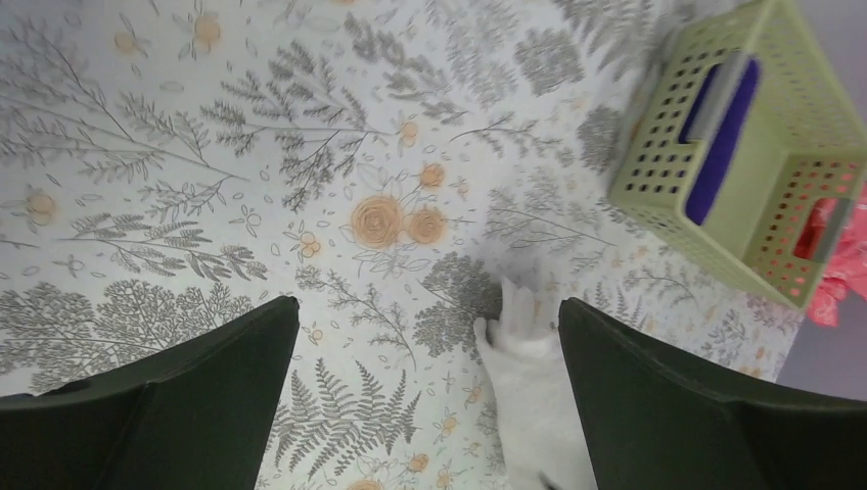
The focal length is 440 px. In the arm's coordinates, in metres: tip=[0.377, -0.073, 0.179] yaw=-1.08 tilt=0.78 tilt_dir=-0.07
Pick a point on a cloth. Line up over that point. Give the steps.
Cloth: pixel (341, 152)
Spot straight below the gripper: (309, 224)
Gap right in the picture ≈ 0.024 m
Gap up in the picture ≈ 0.047 m
Picture right, in the arm's axes = (cos(yaw), sin(yaw)) = (cos(-1.08), sin(-1.08)) = (0.471, -0.882)
Picture up, in the arm's axes = (-sin(yaw), cos(yaw)) = (0.882, 0.471)
Move = gap right × picture right + gap up × picture up = 0.024 × (0.471, -0.882) + 0.047 × (0.882, 0.471) = (0.053, 0.001) m
New position = tip + move = (0.377, -0.073) + (0.053, 0.001) = (0.430, -0.072) m
Length of the move = √(0.053² + 0.001²) = 0.053 m
Lined up to begin with (within 0.02 m)? 0.053 ≥ 0.02, so no
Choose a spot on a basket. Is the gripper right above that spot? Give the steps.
Basket: pixel (702, 181)
Spot straight below the gripper: (309, 224)
Gap right in the picture ≈ 0.343 m
Gap up in the picture ≈ 0.023 m
Picture right, in the arm's axes = (cos(yaw), sin(yaw)) = (cos(-1.08), sin(-1.08)) = (0.471, -0.882)
Picture up, in the arm's axes = (-sin(yaw), cos(yaw)) = (0.882, 0.471)
Move = gap right × picture right + gap up × picture up = 0.343 × (0.471, -0.882) + 0.023 × (0.882, 0.471) = (0.182, -0.292) m
New position = tip + move = (0.377, -0.073) + (0.182, -0.292) = (0.559, -0.365) m
Length of the move = √(0.182² + (-0.292)²) = 0.344 m
Lined up (within 0.02 m)? 0.344 ≥ 0.02, so no
